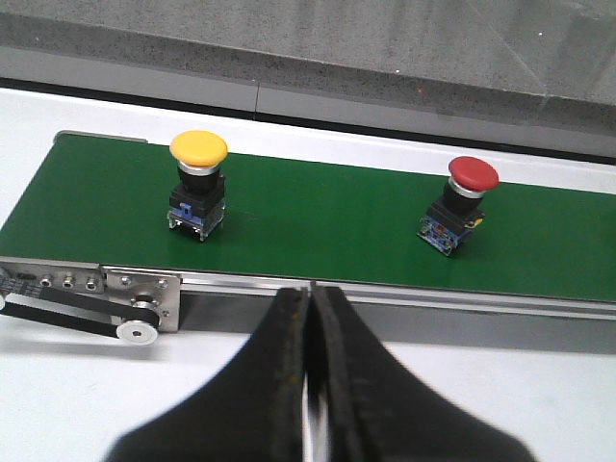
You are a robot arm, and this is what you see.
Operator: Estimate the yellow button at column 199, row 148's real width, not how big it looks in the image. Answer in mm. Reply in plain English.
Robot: I'd estimate 38 millimeters.
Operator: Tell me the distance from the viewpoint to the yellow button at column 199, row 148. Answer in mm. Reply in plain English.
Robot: It's about 313 millimeters away.
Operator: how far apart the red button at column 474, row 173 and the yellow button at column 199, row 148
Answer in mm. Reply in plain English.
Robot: Around 198 millimeters, point to point.
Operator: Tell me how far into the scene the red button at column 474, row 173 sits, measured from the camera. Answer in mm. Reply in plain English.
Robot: Maybe 349 millimeters.
